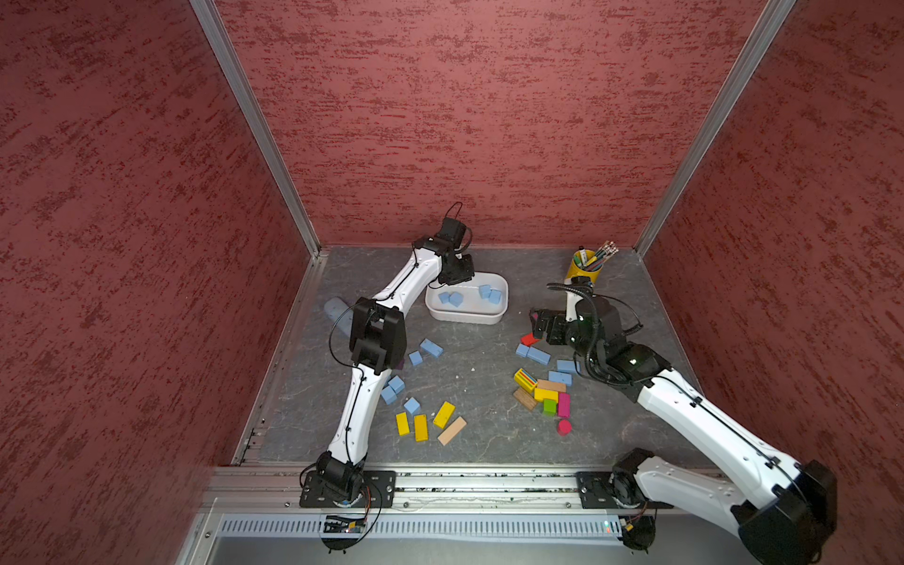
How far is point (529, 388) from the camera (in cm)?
88.6
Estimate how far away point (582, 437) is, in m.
0.83
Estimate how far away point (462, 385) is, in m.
0.91
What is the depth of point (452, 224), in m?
0.83
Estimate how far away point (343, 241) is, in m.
1.26
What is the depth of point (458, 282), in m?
0.93
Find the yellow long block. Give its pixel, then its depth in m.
(443, 416), 0.850 m
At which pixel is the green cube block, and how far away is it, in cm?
(549, 408), 84.6 cm
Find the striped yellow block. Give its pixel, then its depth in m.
(523, 378), 0.899 m
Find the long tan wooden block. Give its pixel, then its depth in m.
(447, 435), 0.821 m
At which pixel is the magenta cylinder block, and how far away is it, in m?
(564, 427), 0.828 m
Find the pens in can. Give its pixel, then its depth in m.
(593, 262), 1.016 m
